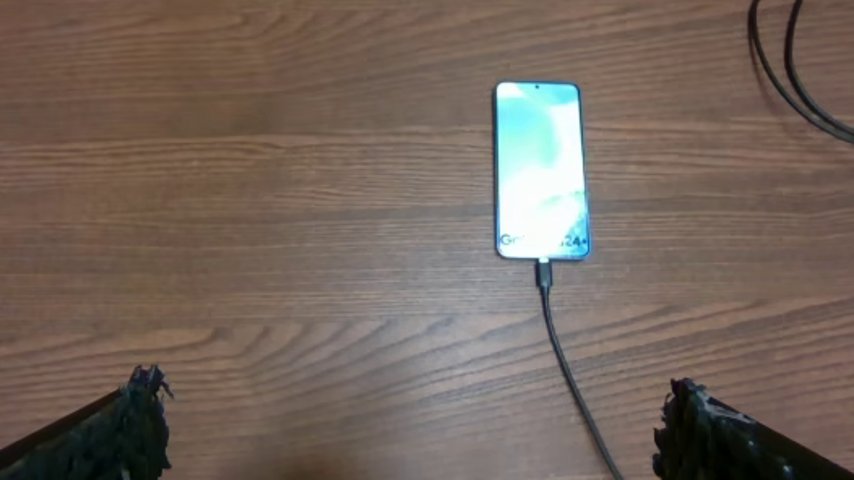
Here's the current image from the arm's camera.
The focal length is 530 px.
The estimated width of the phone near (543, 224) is 7.4 centimeters.
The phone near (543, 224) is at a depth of 43.1 centimeters.
